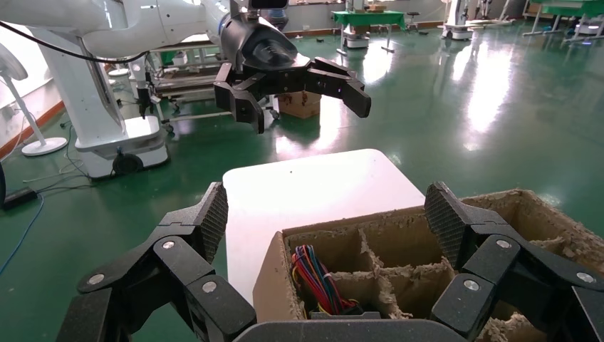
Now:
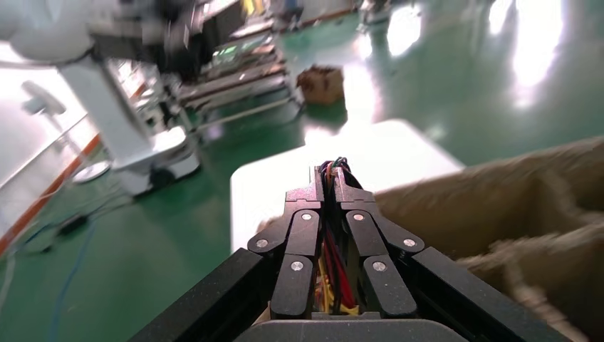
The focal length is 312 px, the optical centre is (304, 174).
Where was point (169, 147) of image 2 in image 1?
[141, 135]
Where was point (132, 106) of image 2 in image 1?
[109, 88]
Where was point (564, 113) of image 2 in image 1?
[503, 162]
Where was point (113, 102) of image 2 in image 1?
[94, 82]
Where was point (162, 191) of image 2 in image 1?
[124, 178]
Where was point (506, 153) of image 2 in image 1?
[454, 189]
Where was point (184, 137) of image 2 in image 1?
[158, 127]
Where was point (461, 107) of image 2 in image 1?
[421, 142]
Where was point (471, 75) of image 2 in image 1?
[432, 115]
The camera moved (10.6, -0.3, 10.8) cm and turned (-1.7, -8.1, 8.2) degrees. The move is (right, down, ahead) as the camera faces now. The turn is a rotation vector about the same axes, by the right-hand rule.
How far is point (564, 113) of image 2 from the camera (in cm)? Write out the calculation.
Match in image 1: (503, 162)
Lens distortion: small
With the camera's turn undone = (503, 162) rotated by (1.7, 8.1, -8.2) degrees = (567, 116)
Parallax in x = 567 - 564 = 3 px, too small to triangulate
Depth by eye ≈ 213.9 cm
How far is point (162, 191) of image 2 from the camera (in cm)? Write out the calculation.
Match in image 1: (124, 178)
Lens distortion: small
With the camera's turn undone = (124, 178) rotated by (1.7, 8.1, -8.2) degrees = (180, 190)
Parallax in x = 180 - 162 = 18 px
Pixels from centre = 180 - 304 = -124 px
Depth = (focal length · move right - pixels from centre · move ahead) / parallax = (312 · 10.6 - (-124) · 10.8) / 18 = (3307.2 - (-1339.2)) / 18 = 4646.4 / 18 = 258.1 cm
